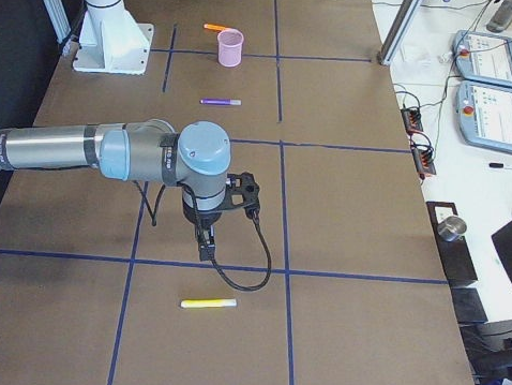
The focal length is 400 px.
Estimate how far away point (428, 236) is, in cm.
106.0
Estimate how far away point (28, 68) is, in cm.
141.3
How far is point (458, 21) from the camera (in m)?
1.757
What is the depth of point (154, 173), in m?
0.586
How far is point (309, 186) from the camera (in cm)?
115.0
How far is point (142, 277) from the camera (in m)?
1.001
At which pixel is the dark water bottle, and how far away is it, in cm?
(510, 1), 164.8 cm
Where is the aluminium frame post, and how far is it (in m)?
(386, 56), 1.410 m
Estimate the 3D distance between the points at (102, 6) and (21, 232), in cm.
73.3
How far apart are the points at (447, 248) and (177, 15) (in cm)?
124.1
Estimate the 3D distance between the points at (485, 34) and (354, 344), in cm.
147.4
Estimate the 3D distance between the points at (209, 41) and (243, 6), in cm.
26.0
